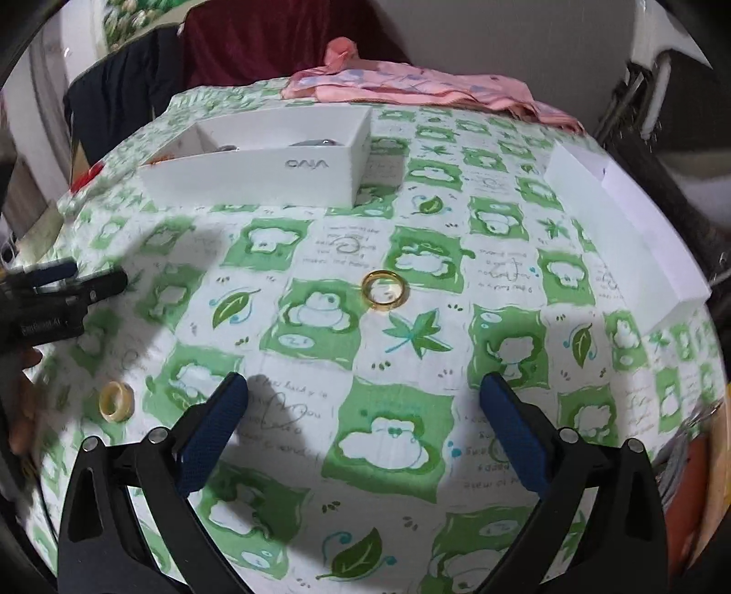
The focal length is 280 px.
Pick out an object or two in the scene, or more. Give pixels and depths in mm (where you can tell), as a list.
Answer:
- desk [502, 255]: 152 mm
- gold ring [384, 290]

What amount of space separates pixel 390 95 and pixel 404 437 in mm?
411

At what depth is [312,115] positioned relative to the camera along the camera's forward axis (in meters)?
0.205

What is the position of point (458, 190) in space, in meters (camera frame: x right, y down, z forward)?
(0.072, -0.082, 0.191)

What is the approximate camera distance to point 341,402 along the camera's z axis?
10.7 centimetres

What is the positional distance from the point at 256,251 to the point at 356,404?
4.13 inches

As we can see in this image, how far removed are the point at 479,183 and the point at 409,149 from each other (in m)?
0.076

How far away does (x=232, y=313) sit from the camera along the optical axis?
13.1 centimetres

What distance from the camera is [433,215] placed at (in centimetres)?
17.2

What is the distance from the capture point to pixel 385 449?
9.6cm

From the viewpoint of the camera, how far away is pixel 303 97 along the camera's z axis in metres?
0.345

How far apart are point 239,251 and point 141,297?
0.241 ft

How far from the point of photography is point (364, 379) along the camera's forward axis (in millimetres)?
113

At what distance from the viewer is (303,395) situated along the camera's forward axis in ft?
0.357

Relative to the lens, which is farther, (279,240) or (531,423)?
(279,240)

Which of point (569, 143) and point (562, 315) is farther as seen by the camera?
point (569, 143)

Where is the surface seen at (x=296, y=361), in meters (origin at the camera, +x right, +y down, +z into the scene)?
(-0.029, 0.027, 0.117)
